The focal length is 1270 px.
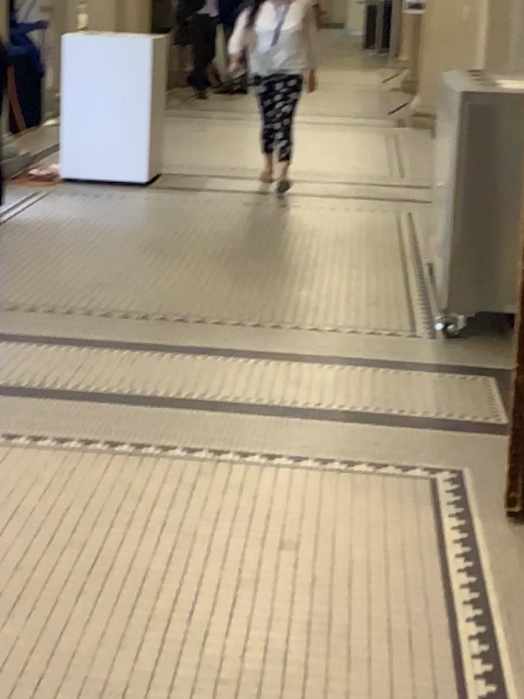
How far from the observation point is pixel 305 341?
4903mm

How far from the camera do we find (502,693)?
269cm

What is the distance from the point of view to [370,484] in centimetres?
375

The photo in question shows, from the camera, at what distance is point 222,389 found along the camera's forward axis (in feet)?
14.7

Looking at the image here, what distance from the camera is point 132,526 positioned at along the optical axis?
11.1ft

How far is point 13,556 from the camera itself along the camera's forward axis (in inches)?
125

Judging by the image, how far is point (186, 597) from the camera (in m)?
3.04

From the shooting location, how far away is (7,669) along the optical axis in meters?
2.71

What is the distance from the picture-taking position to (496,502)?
3609 mm
